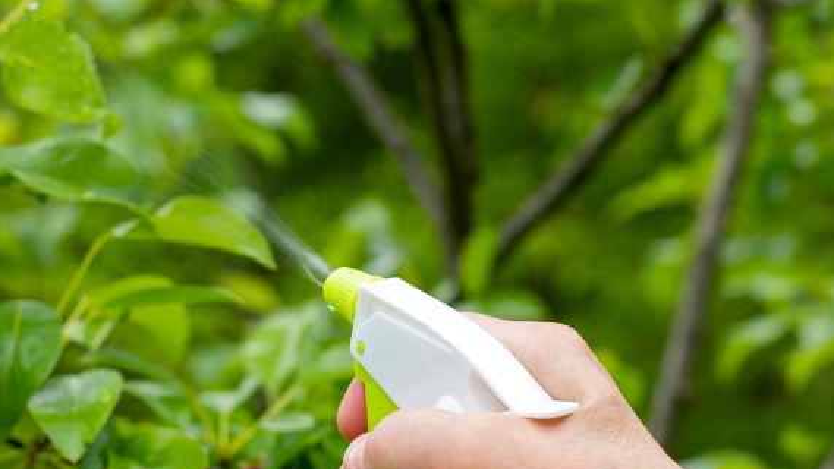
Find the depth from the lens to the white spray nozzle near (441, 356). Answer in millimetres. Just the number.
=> 600
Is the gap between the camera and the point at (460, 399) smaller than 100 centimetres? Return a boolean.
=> true
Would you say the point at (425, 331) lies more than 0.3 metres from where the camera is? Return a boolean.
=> true
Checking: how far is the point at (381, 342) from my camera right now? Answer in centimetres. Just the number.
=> 61.6
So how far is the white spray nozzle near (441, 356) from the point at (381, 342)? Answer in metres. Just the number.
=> 0.024
